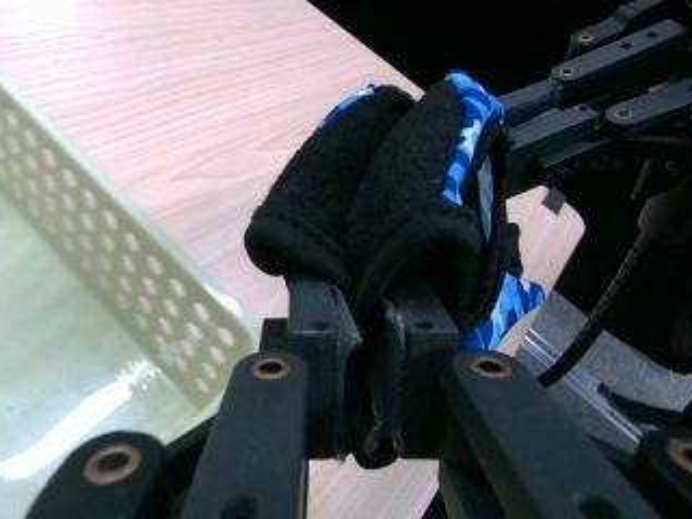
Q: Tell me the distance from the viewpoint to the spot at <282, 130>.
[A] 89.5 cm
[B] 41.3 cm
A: [B] 41.3 cm
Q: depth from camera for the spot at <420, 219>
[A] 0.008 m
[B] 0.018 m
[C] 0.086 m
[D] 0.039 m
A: [C] 0.086 m
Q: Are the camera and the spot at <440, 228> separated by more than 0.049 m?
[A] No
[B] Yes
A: [B] Yes
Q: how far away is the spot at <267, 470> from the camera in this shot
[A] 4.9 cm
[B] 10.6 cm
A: [A] 4.9 cm
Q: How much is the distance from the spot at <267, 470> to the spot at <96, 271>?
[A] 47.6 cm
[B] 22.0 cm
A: [B] 22.0 cm
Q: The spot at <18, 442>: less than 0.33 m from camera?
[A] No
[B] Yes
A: [B] Yes
